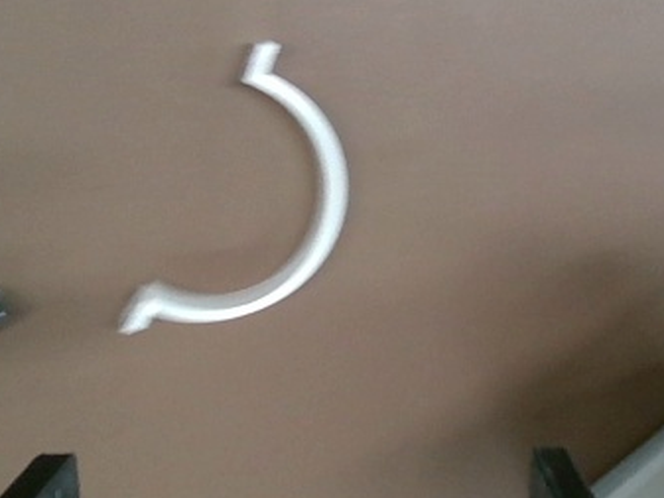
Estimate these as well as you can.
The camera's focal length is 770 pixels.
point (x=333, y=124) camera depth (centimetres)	49
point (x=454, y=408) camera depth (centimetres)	57
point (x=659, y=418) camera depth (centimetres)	61
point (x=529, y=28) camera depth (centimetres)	50
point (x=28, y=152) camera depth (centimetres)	45
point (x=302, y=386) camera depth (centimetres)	53
